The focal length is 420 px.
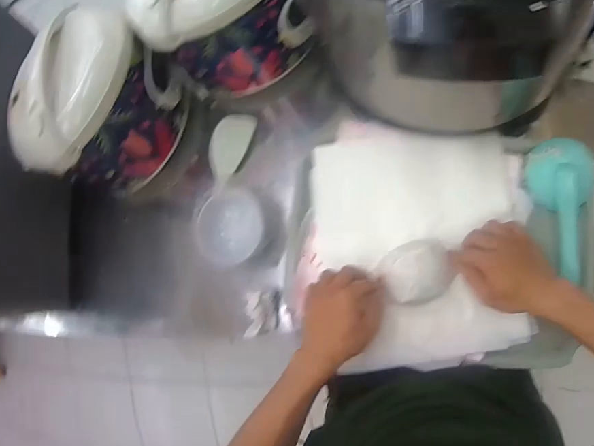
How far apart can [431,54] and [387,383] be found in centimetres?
35.5

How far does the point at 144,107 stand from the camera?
0.524 metres

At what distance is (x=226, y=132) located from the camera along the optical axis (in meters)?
0.629

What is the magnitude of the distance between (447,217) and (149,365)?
50.72 inches

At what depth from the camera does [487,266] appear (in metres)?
0.432

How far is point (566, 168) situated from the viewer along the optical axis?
16.86 inches

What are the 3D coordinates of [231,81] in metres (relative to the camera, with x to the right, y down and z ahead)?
(-0.102, -0.201, 0.582)

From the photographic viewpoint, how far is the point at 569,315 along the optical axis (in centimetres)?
35.9

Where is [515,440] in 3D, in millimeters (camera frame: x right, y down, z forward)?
(169, 185, 279)

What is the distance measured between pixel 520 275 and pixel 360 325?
0.185m

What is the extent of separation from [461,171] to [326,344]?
0.905 ft

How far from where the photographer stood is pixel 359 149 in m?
0.548

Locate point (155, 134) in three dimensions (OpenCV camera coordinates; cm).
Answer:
(-21.3, -12.5, 58.3)

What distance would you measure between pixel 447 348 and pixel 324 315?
0.535ft

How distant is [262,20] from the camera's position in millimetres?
476

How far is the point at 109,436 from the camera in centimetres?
156.2

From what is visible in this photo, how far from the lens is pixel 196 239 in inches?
23.42
